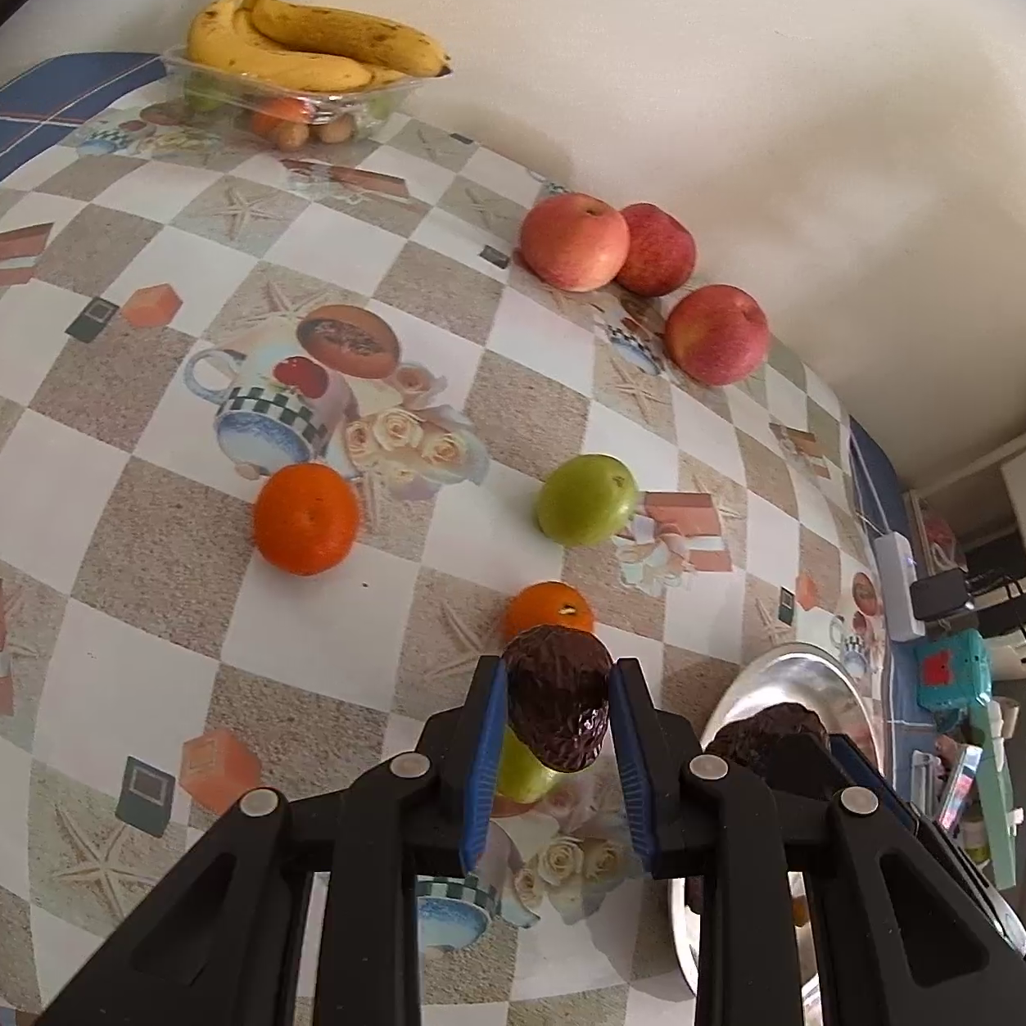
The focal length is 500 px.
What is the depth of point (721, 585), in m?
0.294
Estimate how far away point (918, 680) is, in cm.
44.3
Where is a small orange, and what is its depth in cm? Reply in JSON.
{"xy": [305, 513], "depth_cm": 15.2}
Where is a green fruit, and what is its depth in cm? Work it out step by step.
Pixel: (586, 503)
Edges: (550, 537), (623, 463)
Span in pixels = sqrt((623 - 550)**2 + (537 - 463)**2) = 104 px
Actual span ~ 4.6 cm
Distance from the camera = focal length * actual span / span in pixels = 500 * 4.6 / 104 = 22.1 cm
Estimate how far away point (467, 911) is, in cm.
15.7
